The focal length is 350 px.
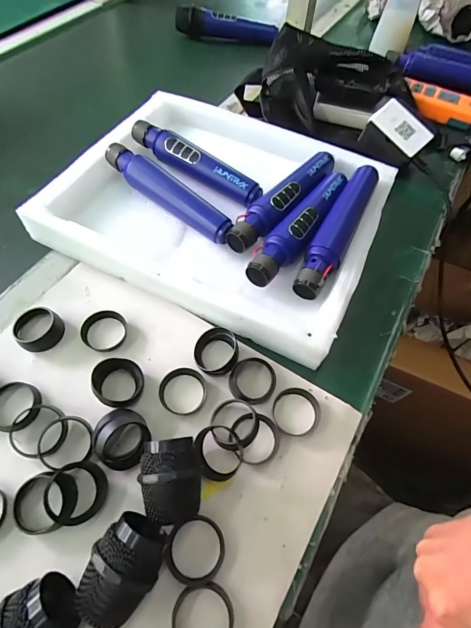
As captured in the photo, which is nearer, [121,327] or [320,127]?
[121,327]

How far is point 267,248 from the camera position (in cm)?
36.4

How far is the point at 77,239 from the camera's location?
0.362 m

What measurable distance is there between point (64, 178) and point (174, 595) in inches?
16.75

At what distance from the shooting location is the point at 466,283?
67.1cm

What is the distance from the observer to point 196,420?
1.041ft

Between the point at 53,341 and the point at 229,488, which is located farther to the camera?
the point at 53,341

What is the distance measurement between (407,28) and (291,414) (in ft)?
2.723

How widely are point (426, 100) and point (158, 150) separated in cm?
44.7

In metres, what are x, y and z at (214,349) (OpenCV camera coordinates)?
(-0.021, 0.036, 0.354)

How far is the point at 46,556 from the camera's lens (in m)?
0.261

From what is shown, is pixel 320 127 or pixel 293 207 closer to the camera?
pixel 293 207

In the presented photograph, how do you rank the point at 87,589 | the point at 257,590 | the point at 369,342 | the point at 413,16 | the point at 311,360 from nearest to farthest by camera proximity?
the point at 87,589 → the point at 257,590 → the point at 311,360 → the point at 369,342 → the point at 413,16

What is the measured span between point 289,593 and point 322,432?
123 millimetres

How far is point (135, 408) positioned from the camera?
324mm

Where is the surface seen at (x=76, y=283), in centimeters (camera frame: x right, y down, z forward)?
(-17.7, -3.4, 38.5)

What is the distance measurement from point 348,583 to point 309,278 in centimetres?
32.1

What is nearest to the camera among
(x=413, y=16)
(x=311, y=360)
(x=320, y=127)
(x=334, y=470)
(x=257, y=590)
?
(x=257, y=590)

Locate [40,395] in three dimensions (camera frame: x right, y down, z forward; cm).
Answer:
(-18.0, 7.5, 31.9)

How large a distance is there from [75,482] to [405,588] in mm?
319

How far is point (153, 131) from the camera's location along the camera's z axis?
1.476 ft

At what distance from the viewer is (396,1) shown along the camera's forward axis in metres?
0.634

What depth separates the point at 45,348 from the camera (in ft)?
1.122
